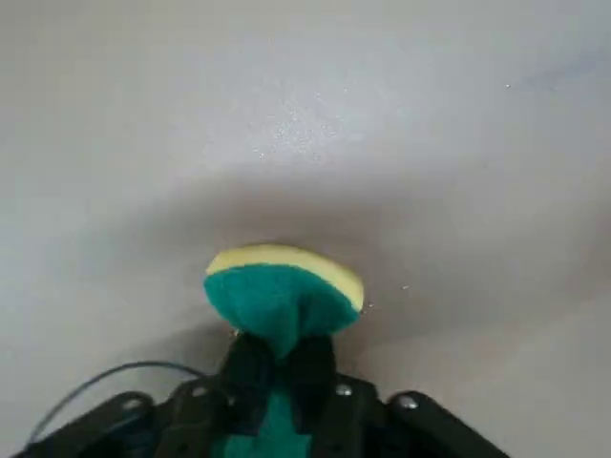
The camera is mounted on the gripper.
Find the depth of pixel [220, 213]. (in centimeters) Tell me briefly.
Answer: That's 17 cm.
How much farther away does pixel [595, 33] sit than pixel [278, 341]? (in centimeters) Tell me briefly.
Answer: 3 cm, approximately.
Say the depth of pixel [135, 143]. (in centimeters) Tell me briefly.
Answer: 17 cm, roughly.
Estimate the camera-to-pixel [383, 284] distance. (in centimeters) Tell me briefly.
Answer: The depth is 18 cm.
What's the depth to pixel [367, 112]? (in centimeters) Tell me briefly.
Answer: The depth is 17 cm.
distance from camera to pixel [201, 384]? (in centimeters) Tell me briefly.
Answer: 10 cm or so.
